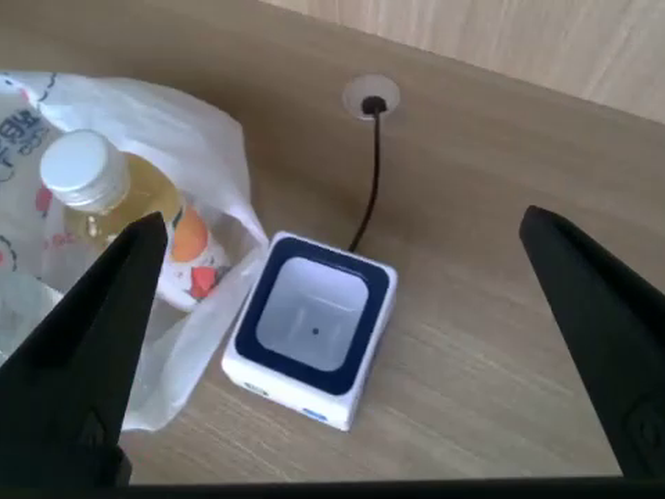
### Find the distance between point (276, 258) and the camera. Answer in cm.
31.4 centimeters

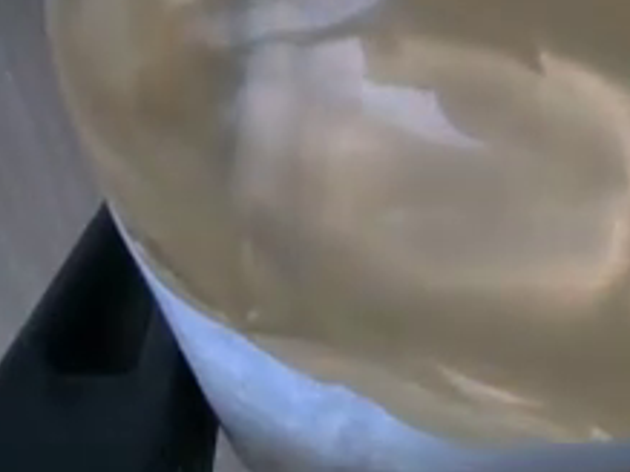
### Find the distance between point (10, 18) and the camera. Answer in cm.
39.0 centimeters

